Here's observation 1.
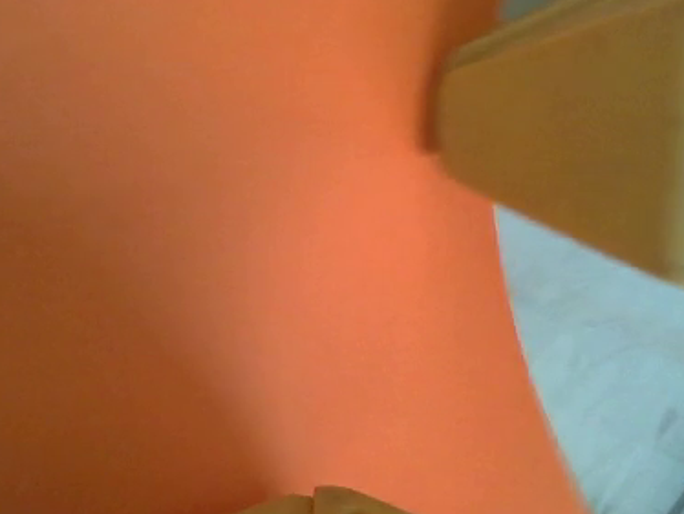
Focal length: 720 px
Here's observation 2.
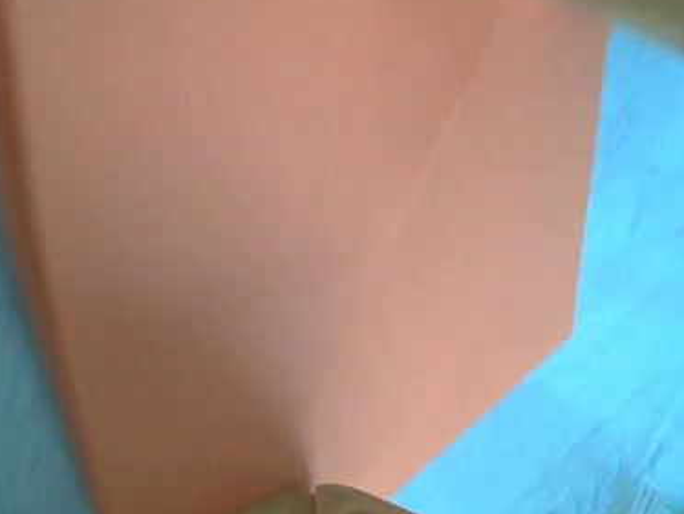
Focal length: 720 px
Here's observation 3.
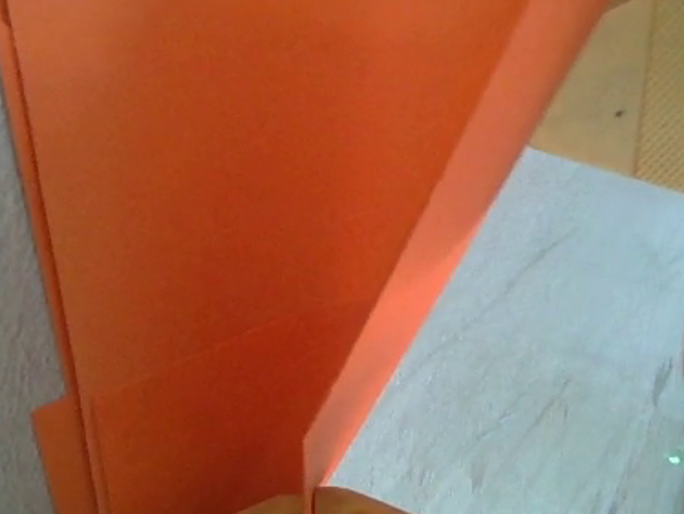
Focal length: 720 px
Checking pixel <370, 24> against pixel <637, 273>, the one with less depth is pixel <370, 24>.
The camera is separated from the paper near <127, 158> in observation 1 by 7.0 cm.
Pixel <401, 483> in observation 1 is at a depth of 13.6 cm.
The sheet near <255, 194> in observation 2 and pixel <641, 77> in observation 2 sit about 8.8 cm from each other.
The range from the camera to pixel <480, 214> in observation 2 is 10.2 cm.
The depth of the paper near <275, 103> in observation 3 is 9.1 cm.
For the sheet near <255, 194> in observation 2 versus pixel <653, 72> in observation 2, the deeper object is pixel <653, 72> in observation 2.
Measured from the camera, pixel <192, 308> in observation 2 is 6.8 cm away.
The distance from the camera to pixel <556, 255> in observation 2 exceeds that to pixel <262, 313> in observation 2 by 5.0 cm.
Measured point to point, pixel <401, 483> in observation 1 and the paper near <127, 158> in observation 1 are 9.1 cm apart.
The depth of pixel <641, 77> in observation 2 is 12.8 cm.
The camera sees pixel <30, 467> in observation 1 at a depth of 7.3 cm.
